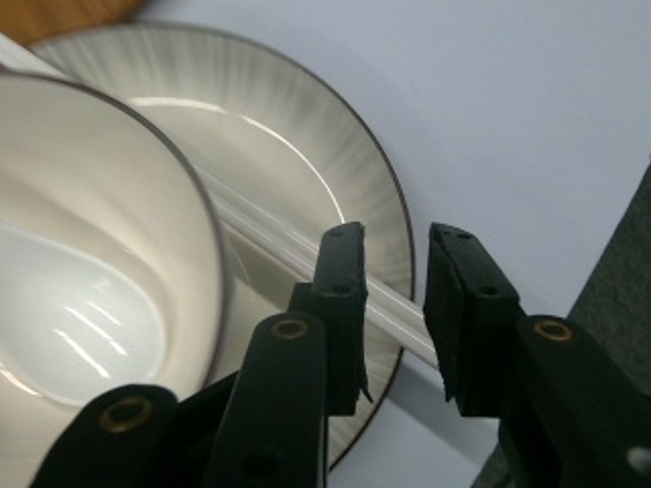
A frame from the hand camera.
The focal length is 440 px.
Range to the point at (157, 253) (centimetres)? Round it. About 16 centimetres.
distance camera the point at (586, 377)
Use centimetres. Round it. About 6 centimetres.
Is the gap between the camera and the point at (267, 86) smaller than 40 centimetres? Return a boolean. True
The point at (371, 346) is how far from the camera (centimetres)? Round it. About 16 centimetres.
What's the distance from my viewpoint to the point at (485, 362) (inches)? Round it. About 3 inches.
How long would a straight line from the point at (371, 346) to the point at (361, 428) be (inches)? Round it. About 1 inch.
